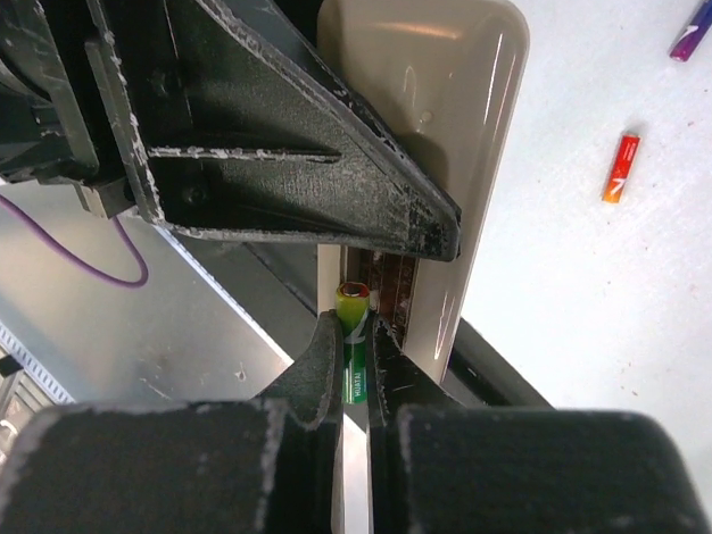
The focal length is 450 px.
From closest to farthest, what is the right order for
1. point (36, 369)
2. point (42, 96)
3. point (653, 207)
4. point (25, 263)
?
1. point (42, 96)
2. point (653, 207)
3. point (25, 263)
4. point (36, 369)

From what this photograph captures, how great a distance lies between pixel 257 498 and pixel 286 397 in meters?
0.049

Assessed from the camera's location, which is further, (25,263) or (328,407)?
(25,263)

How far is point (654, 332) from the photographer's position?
313 millimetres

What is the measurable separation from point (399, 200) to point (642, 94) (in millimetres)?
255

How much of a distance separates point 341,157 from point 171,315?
450 millimetres

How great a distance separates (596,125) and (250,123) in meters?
0.261

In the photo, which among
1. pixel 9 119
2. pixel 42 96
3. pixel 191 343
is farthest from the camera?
pixel 191 343

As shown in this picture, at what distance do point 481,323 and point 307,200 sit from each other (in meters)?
0.280

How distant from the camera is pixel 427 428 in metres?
0.033

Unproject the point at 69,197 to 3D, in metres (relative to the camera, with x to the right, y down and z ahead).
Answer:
(-0.322, -0.079, 0.499)

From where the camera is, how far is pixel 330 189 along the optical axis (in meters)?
0.111

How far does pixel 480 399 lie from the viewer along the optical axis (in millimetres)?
387

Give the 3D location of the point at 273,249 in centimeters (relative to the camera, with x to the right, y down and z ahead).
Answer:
(-7.7, -1.6, 41.5)

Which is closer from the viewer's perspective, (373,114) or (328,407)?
(328,407)

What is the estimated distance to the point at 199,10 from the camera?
0.101 meters

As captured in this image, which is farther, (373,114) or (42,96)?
(42,96)

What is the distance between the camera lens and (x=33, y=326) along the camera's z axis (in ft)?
2.025

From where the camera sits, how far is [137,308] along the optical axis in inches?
20.43

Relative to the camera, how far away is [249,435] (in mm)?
33

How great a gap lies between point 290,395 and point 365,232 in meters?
0.049

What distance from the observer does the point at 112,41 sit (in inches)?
3.87

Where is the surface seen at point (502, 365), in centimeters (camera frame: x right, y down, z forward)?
(12.3, 8.3, 37.2)
